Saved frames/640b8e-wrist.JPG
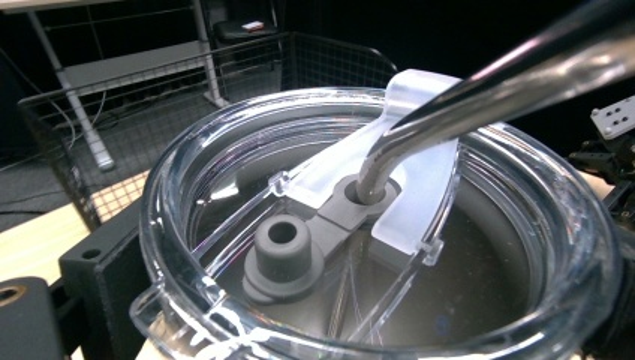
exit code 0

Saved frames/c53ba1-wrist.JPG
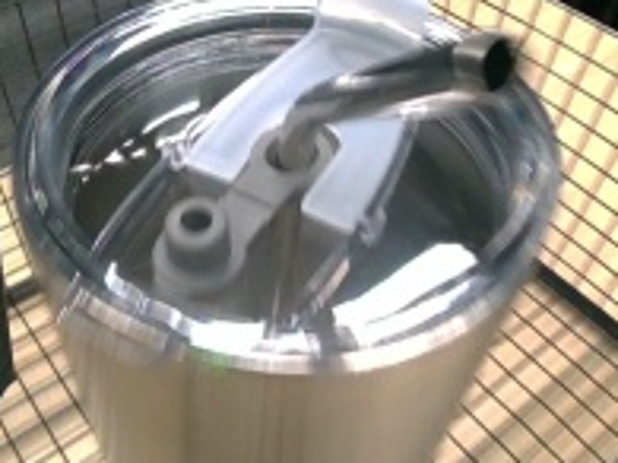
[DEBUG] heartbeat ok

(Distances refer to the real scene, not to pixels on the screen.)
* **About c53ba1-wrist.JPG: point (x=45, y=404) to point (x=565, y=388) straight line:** 20 centimeters
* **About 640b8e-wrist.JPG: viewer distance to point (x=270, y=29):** 203 centimeters
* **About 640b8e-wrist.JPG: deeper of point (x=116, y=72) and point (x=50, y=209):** point (x=116, y=72)
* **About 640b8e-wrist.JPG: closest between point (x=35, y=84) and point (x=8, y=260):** point (x=8, y=260)
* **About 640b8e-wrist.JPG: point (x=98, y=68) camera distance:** 164 centimeters
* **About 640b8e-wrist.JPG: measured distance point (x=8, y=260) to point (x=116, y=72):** 168 centimeters
